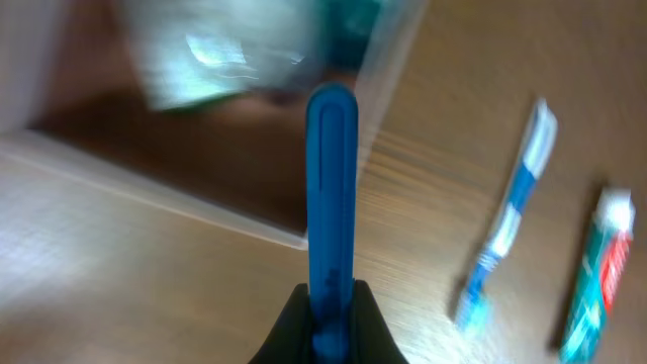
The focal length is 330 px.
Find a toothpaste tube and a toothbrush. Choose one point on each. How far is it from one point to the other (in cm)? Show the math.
Toothpaste tube: at (610, 236), depth ≈ 24.8 cm
Toothbrush: at (472, 311), depth ≈ 27.7 cm
Offset in the image plane ≈ 11.5 cm
Depth offset = 27.7 - 24.8 = 2.9 cm
Total distance = sqrt(offset in the image plane^2 + depth offset^2) = sqrt(11.5^2 + 2.9^2) = 11.9 cm
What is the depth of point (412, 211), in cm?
27.2
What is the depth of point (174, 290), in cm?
29.1
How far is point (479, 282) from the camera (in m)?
0.28
